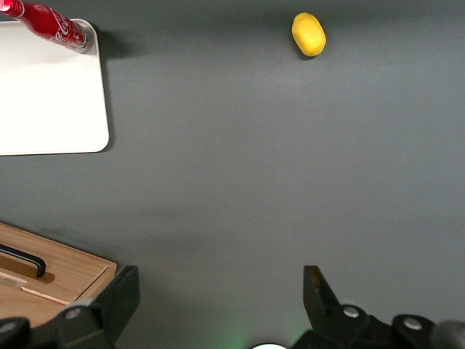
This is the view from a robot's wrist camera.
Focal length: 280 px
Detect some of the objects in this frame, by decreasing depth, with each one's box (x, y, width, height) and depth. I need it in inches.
1. white tray: [0, 20, 109, 136], 23.5 in
2. wooden drawer box: [0, 223, 116, 103], 22.7 in
3. yellow lemon: [292, 12, 34, 45], 20.6 in
4. red Coca-Cola bottle: [0, 0, 92, 53], 17.4 in

